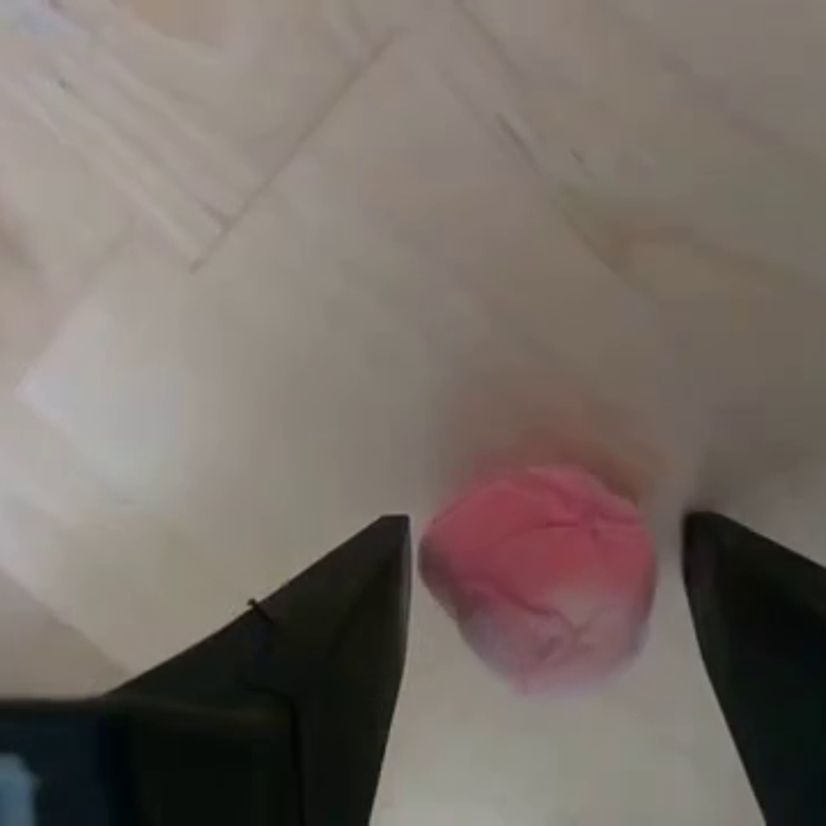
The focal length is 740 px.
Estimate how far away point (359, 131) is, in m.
0.09
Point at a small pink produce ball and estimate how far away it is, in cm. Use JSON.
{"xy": [535, 549], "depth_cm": 9.8}
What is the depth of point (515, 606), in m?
0.10
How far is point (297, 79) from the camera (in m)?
0.09
